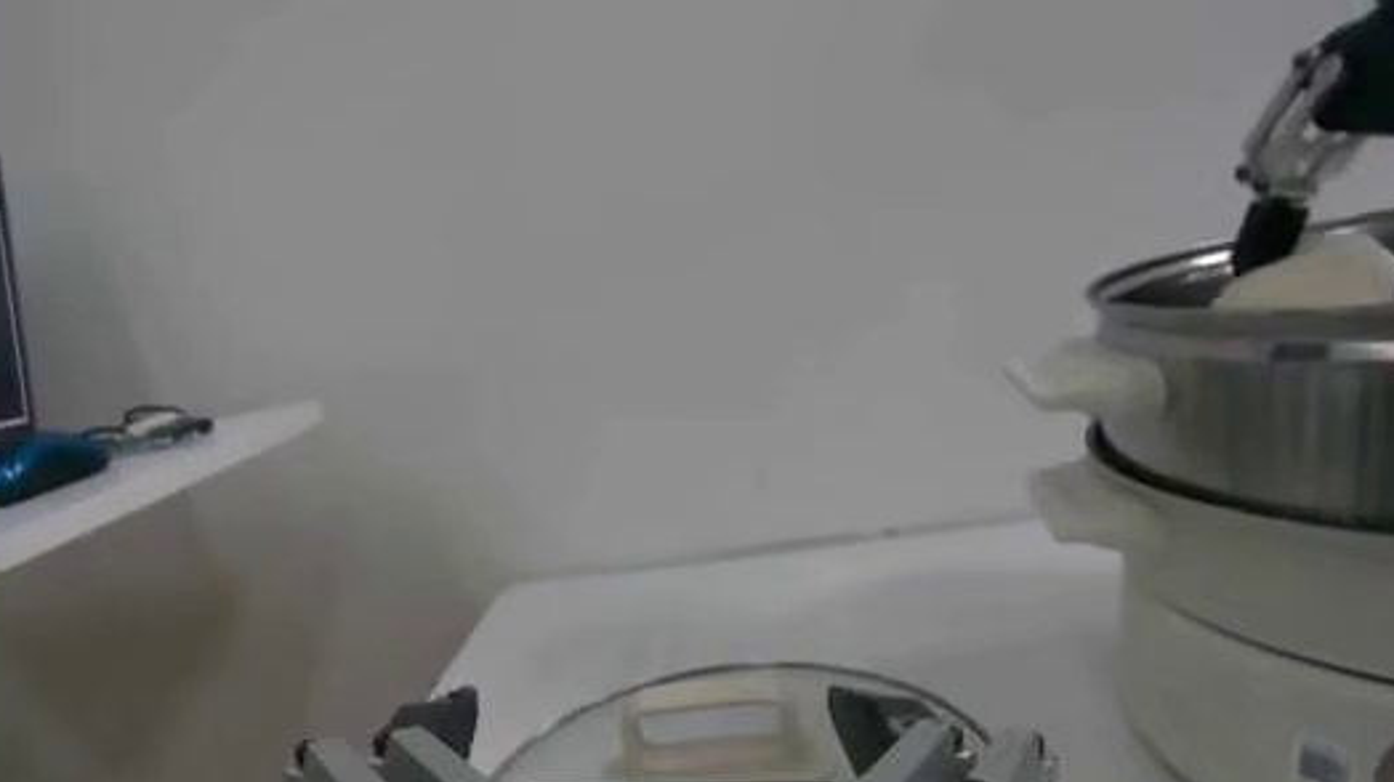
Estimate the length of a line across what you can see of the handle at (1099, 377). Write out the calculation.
True size ≈ 6.1 cm
Opposite edges: (1009, 377), (1163, 377)
Size in the image = 1163 - 1009 = 154 px
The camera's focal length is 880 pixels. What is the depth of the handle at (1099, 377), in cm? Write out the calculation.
Depth = focal length · true size / size in the image = 880 · 6.1 / 154 = 34.9 cm
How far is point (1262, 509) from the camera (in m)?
0.31
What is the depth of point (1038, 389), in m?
0.36
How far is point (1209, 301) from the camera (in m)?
0.45
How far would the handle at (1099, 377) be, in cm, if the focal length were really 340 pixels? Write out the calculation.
Depth = focal length · true size / size in the image = 340 · 6.1 / 154 = 13.5 cm
